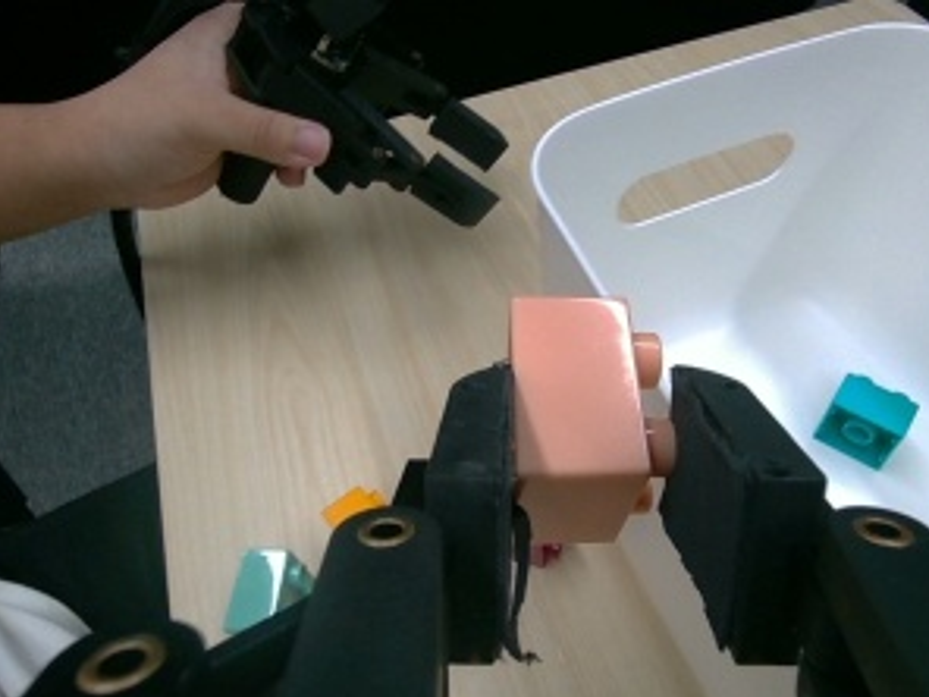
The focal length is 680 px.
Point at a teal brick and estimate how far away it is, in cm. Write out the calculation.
Position in the image: (867, 419)
Edge pixels: (833, 402), (899, 438)
Apparent span = √((899 - 833)² + (438 - 402)²) = 75 px
Physical span ≈ 2.9 cm
Distance = focal length × physical span / apparent span = 680 × 2.9 / 75 = 26.3 cm
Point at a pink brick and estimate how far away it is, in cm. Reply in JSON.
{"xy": [579, 416], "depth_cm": 9.9}
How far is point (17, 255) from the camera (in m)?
1.318
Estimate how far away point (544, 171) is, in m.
0.221
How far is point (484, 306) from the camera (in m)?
0.378
